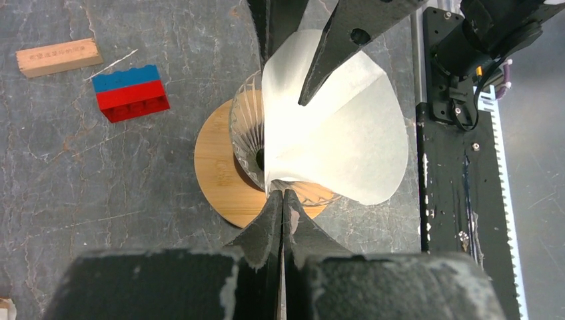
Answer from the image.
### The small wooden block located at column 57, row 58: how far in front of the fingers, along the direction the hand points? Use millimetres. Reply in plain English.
Along the gripper's pointing direction, the small wooden block located at column 57, row 58 lies ahead of the fingertips by 201 millimetres.

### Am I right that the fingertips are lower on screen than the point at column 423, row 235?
No.

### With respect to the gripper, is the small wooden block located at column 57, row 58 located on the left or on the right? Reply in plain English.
Measured against the claw, the small wooden block located at column 57, row 58 lies left.

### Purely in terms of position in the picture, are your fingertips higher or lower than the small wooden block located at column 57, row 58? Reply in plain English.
In the picture, the fingertips appear lower than the small wooden block located at column 57, row 58.

